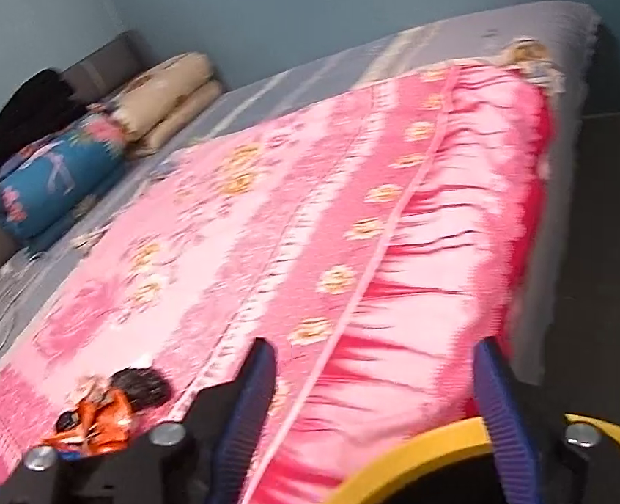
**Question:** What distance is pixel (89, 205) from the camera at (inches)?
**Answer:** 68.7 inches

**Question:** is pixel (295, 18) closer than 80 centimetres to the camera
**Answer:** No

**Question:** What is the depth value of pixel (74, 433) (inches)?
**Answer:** 19.1 inches

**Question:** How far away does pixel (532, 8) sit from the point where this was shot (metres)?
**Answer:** 1.152 metres

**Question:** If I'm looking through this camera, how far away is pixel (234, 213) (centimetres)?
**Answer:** 89.1 centimetres

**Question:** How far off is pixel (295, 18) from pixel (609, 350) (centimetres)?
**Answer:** 175.1 centimetres

